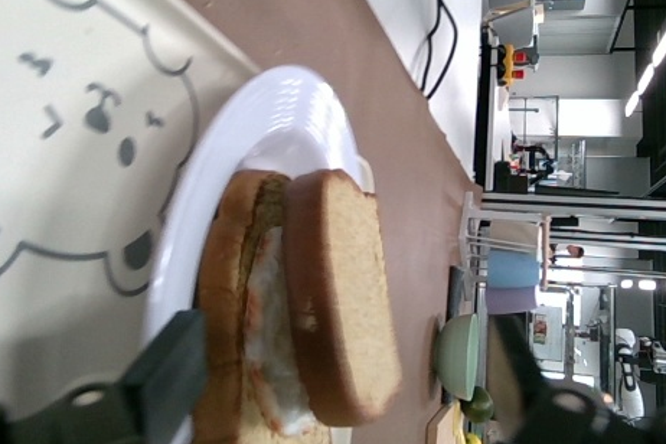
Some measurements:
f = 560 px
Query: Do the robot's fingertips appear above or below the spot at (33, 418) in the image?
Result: above
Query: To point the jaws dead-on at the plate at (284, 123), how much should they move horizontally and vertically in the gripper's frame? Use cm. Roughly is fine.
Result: 4 centimetres left, 6 centimetres up
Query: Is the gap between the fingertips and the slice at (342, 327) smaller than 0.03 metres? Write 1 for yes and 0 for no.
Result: 0
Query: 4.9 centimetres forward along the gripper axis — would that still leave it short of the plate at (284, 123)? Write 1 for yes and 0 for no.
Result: 1
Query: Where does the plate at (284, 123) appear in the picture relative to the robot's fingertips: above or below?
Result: above
